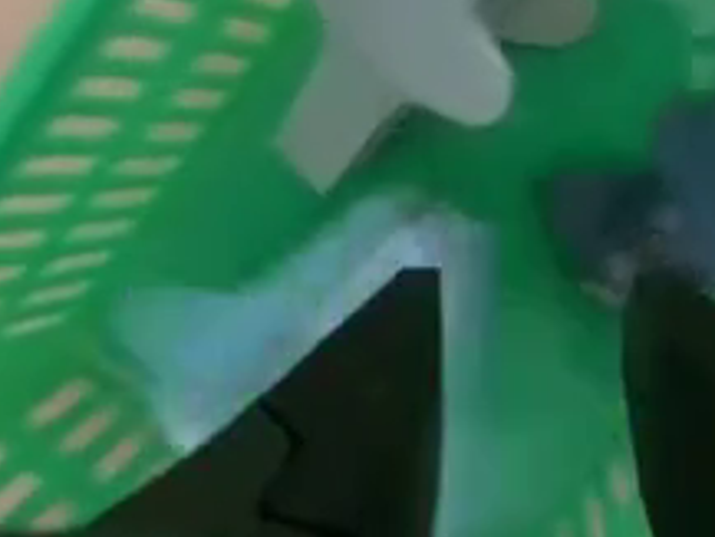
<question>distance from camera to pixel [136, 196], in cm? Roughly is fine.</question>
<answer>~18 cm.</answer>
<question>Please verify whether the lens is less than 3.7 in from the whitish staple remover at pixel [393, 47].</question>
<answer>No.</answer>
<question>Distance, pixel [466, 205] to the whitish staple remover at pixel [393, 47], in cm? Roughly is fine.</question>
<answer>~5 cm.</answer>
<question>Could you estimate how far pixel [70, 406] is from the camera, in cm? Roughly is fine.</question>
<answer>~19 cm.</answer>
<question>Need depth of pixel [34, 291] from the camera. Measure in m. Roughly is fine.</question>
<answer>~0.17 m.</answer>
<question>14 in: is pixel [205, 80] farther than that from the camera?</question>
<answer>No.</answer>
